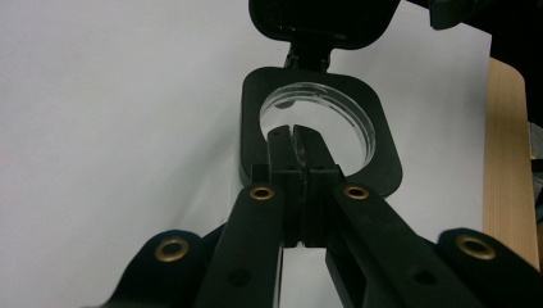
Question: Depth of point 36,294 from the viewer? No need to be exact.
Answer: About 6 inches from the camera.

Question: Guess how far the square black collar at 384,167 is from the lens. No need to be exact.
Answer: Estimated at 5 inches.

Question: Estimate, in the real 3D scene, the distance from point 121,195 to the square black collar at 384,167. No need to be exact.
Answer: I'd say 6 inches.

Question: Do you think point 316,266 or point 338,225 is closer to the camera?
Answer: point 338,225

